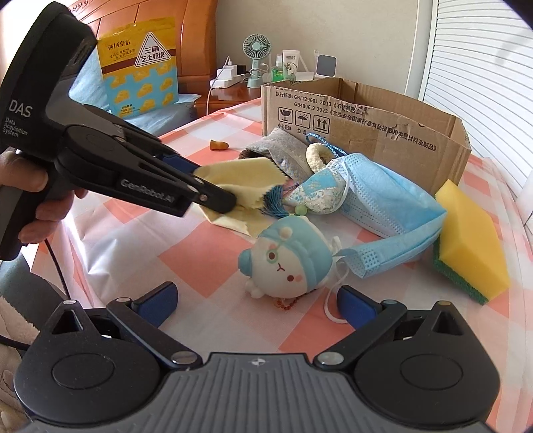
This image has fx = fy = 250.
If the robot grabbed at the view's centre and missed the yellow sponge, on which side of the yellow sponge did that attempt land, left or right?
(1) right
(2) left
(2) left
To put a marker next to the blue-and-white plush toy on the side nearest the yellow sponge, should it go on the right or left of the blue-and-white plush toy in the photo?
(1) right
(2) left
(1) right
